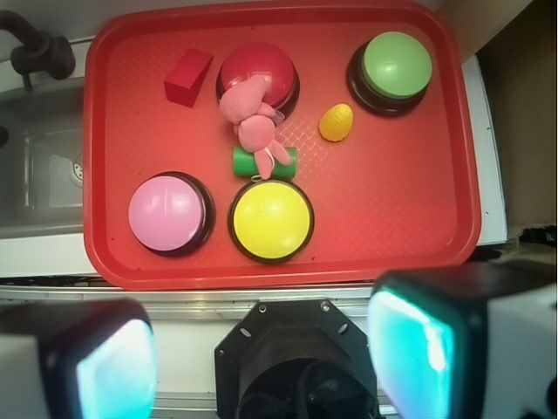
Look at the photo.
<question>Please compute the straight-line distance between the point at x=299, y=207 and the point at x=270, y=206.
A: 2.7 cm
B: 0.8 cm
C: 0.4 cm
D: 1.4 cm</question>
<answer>A</answer>
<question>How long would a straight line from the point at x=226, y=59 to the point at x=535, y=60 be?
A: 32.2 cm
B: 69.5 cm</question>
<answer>A</answer>
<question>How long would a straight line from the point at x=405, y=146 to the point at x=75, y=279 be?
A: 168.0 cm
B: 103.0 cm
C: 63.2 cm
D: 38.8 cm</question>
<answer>D</answer>
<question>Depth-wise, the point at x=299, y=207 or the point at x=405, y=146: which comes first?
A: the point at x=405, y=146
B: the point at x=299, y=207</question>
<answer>B</answer>
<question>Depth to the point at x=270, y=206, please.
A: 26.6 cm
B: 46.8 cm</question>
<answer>A</answer>
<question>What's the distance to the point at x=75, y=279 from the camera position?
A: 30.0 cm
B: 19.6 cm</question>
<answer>A</answer>
